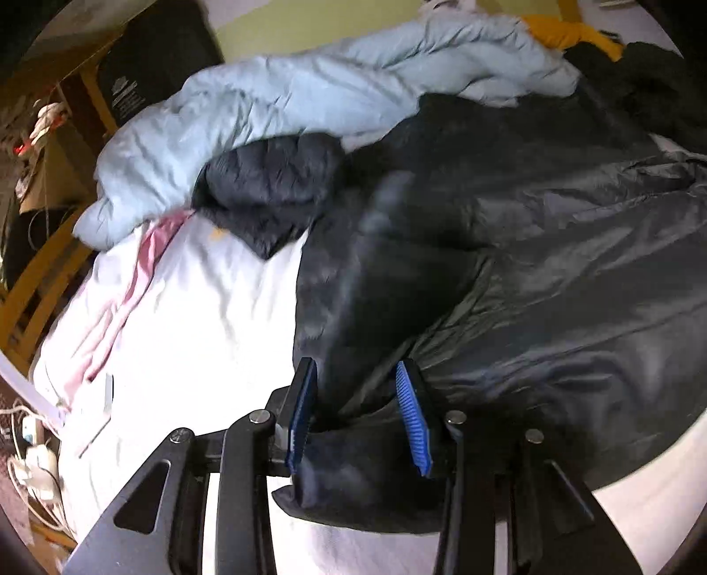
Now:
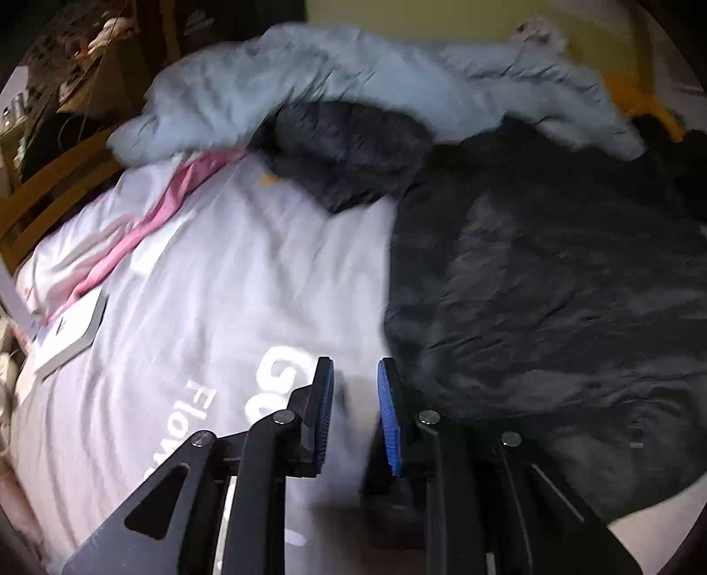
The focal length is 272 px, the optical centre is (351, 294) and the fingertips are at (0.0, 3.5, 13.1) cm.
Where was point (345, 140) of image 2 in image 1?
[265, 180]
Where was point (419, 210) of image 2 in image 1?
[321, 243]
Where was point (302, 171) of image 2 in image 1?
[238, 221]
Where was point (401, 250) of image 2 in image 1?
[305, 290]
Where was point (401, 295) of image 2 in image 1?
[303, 333]
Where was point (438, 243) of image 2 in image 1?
[335, 273]
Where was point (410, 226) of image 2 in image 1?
[312, 263]
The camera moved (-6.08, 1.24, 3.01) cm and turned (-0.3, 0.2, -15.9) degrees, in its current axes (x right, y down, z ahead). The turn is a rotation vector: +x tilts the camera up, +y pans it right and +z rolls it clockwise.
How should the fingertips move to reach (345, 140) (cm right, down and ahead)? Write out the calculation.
Same point in image 1: (265, 180)
Lens distortion: too large to triangulate
Depth ≈ 28.2 cm
Right of the camera ≈ -0.7 cm
Down from the camera ≈ -18.1 cm
From the fingertips = (right, down, depth) − fingertips = (-0.7, -18.1, 28.2) − (0.0, 3.5, 13.1) = (-0.7, -21.6, 15.1) cm
Between the fingers? no
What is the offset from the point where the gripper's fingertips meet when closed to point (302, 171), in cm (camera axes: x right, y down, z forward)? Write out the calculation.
Same point in image 1: (238, 221)
Lens distortion: too large to triangulate
Depth ≈ 29.0 cm
Right of the camera ≈ -5.7 cm
Down from the camera ≈ -14.3 cm
From the fingertips = (right, down, depth) − fingertips = (-5.7, -14.3, 29.0) − (0.0, 3.5, 13.1) = (-5.7, -17.8, 15.9) cm
Between the fingers? no
